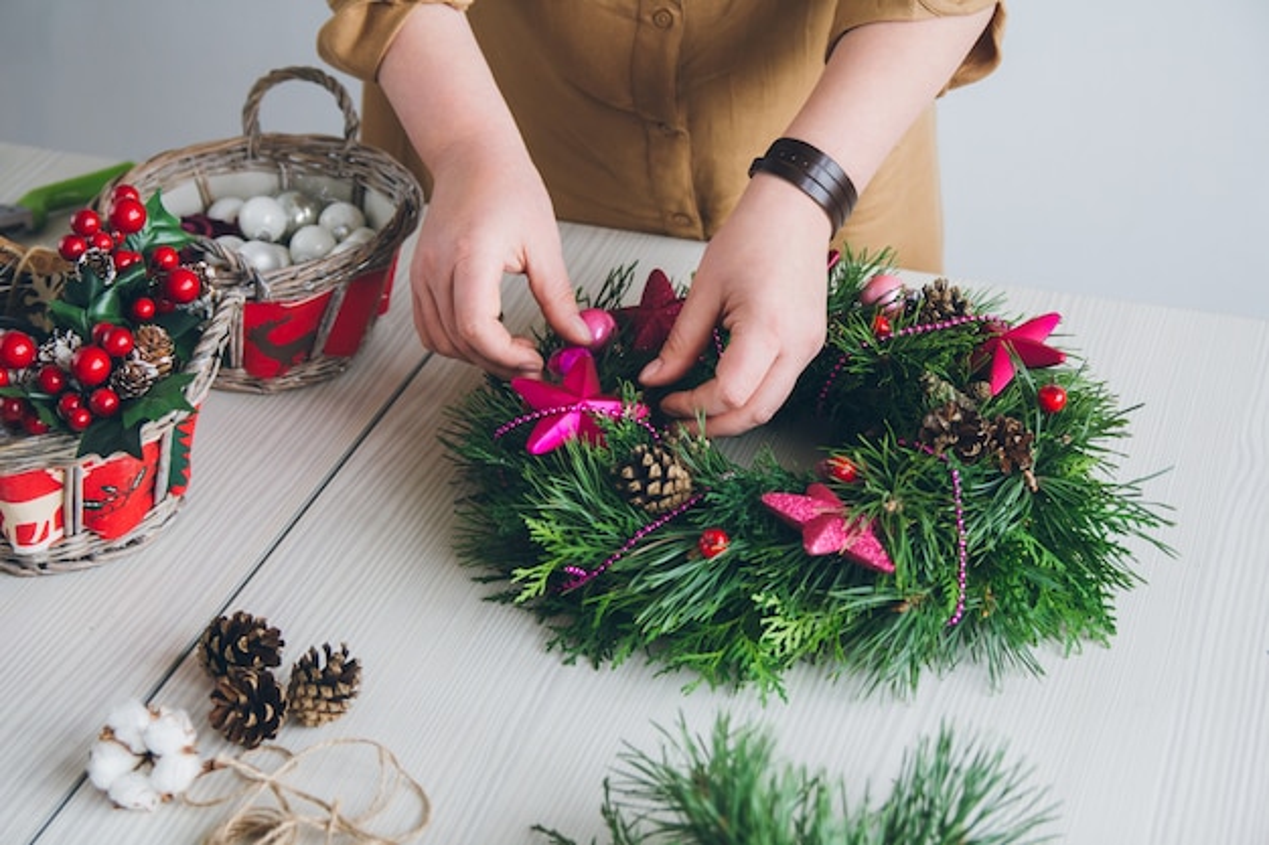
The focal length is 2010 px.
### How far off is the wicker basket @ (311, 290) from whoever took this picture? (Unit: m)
1.215 m

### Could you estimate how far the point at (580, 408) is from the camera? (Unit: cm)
113.0 cm

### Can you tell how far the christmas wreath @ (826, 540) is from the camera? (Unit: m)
1.062 m

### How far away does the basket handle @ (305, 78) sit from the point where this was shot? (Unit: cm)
131.8 cm

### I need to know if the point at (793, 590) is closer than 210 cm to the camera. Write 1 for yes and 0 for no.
1

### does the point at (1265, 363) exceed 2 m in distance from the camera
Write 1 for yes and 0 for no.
0

